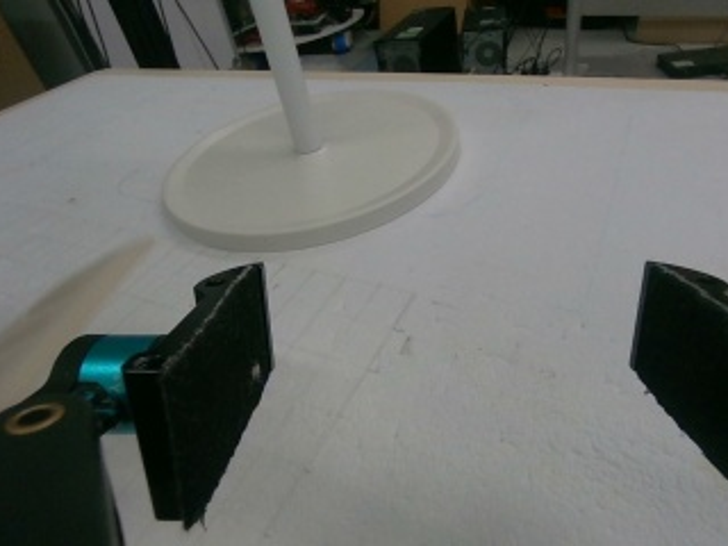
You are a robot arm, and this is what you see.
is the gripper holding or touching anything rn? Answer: No, the jaws are open with nothing between them.
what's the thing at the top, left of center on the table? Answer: It's a round off-white base with a white pole rising from it.
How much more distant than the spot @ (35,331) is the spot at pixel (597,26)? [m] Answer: 2.167
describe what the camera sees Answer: Two open black gripper jaws are above a white work surface with a round, pale base and pole standing on it, and there is assorted equipment in the background.
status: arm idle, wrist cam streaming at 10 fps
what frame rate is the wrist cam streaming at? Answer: 10 fps
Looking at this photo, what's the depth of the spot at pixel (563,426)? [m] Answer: 0.169
